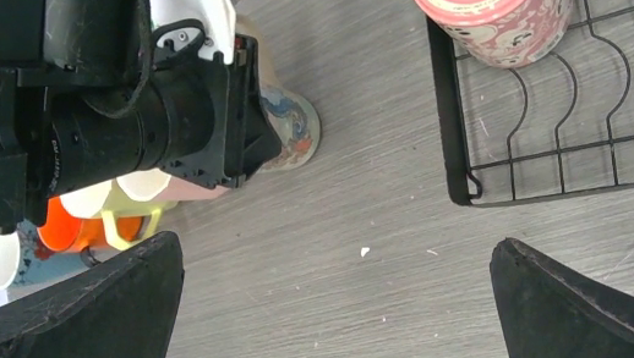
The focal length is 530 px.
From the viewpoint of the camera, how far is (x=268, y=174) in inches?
21.52

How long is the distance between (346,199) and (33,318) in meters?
0.41

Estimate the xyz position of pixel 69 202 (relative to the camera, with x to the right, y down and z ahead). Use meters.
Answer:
(-0.245, 0.023, 0.538)

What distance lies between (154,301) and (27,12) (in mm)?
150

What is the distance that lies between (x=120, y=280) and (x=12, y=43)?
0.15 meters

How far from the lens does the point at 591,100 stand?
0.39 m

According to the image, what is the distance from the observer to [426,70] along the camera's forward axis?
0.46 metres

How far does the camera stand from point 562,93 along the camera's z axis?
398 mm

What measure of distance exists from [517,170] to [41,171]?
330 millimetres

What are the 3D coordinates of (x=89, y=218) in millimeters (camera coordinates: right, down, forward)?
(-240, 42, 573)

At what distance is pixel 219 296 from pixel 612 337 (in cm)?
52.5

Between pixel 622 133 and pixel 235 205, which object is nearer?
pixel 622 133

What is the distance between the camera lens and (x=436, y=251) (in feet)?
1.47

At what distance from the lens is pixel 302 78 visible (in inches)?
20.85

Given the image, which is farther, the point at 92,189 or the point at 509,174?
the point at 92,189

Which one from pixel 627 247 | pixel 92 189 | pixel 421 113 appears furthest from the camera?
pixel 92 189

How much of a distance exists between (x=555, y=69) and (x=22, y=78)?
357 mm

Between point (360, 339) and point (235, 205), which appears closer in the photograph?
point (360, 339)

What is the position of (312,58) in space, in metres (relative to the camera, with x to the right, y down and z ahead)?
(-0.003, -0.119, 0.525)

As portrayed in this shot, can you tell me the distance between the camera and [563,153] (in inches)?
15.49

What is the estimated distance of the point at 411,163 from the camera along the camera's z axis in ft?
1.52

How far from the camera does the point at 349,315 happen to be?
19.26 inches

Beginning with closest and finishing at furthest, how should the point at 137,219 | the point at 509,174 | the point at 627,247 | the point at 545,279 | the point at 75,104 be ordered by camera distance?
the point at 545,279
the point at 75,104
the point at 627,247
the point at 509,174
the point at 137,219
